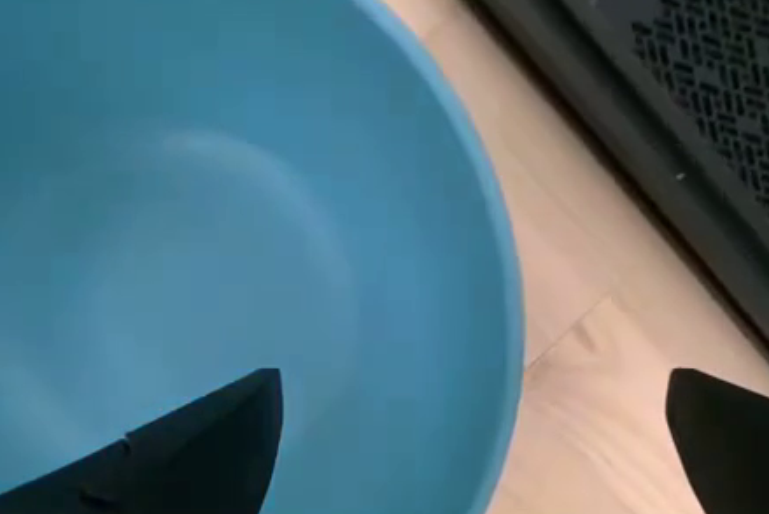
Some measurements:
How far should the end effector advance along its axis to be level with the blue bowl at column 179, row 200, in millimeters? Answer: 65
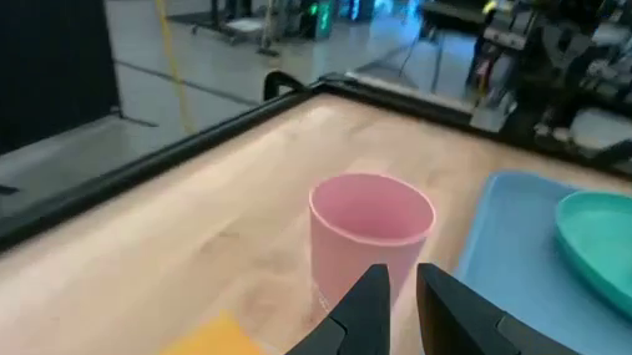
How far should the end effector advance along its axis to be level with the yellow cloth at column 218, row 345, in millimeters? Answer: 112
